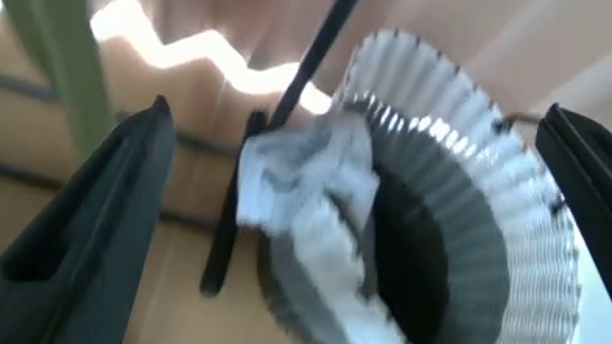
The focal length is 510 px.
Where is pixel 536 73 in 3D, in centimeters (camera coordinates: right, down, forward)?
(42.1, -17.9, 89.8)

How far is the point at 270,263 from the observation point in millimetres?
853

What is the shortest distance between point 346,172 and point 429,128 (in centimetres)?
33.8

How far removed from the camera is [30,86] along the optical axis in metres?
0.877

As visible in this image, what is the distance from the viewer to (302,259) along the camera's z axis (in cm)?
67.3

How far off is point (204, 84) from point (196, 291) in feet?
1.308

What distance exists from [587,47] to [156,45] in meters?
0.793

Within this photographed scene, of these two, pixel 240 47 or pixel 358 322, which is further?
pixel 240 47

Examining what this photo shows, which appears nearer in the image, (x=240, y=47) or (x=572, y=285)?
(x=572, y=285)

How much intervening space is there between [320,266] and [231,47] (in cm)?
52.6

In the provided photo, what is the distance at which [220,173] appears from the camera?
983 millimetres

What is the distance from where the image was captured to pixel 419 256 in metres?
0.951

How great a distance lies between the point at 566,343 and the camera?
61.2 cm

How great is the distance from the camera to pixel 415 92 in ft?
2.514

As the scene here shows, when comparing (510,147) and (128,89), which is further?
(128,89)

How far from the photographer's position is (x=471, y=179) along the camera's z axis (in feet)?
2.633

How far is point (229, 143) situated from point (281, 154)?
454 millimetres

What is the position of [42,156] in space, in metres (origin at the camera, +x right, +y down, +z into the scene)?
(-0.447, -0.027, 0.872)

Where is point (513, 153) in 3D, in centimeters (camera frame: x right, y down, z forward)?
(29.0, -2.6, 69.5)

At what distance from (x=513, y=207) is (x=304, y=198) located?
347 millimetres

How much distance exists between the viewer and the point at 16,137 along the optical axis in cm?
85.7
